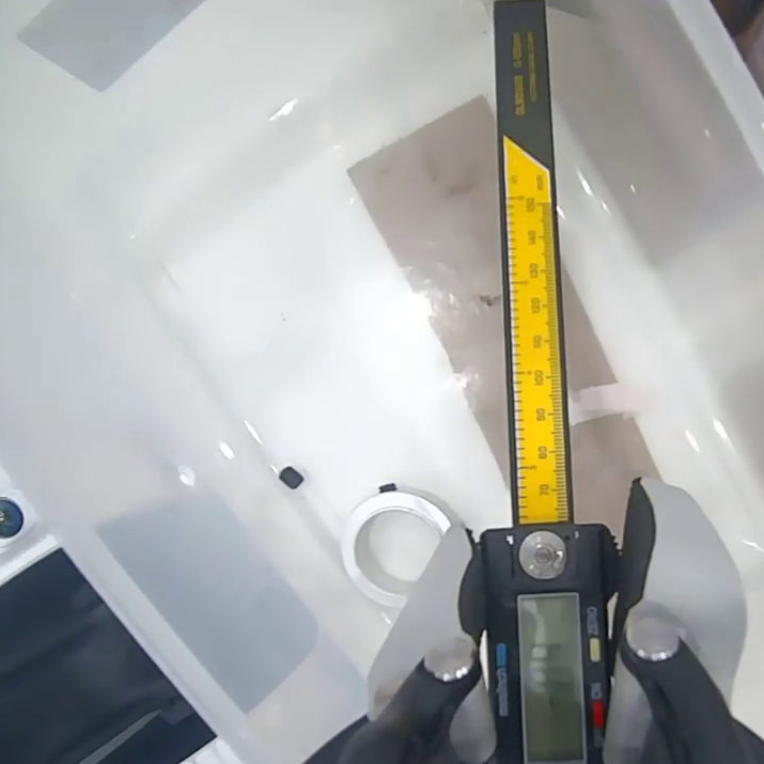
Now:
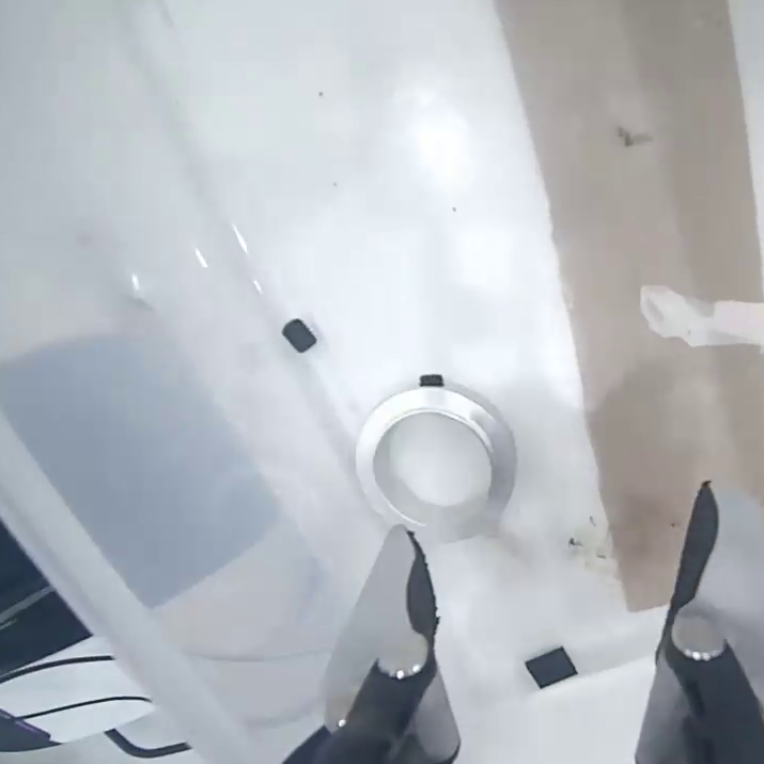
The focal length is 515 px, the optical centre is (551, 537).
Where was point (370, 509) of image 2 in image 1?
[358, 591]
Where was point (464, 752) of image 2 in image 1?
out of view
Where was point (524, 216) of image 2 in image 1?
[430, 363]
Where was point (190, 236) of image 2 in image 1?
[208, 421]
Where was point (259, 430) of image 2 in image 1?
[269, 547]
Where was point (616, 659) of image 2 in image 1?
hidden
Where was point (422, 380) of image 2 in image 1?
[381, 489]
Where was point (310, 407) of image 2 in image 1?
[304, 523]
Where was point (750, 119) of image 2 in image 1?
[570, 266]
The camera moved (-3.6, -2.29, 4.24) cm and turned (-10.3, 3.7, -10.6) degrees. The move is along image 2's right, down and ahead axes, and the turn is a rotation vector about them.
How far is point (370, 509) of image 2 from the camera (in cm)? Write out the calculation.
Same point in image 1: (358, 591)
Lens distortion: small
Corrected for the turn = (358, 591) rotated by (10.3, -3.7, 10.6) degrees = (320, 458)
Parallax in y = 458 - 509 = -51 px
Pixels from centre = 458 - 537 = -79 px
Depth = (focal length * move down - pixels from centre * move ahead) / parallax = (515 * (-2.29) - (-79) * 4.24) / (-51) = (-1179.35 - (-334.96)) / (-51) = -844.39 / (-51) = 16.6 cm
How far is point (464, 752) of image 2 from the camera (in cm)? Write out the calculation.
Same point in image 1: out of view, so can't triangulate
Estimated depth ≈ 22.2 cm
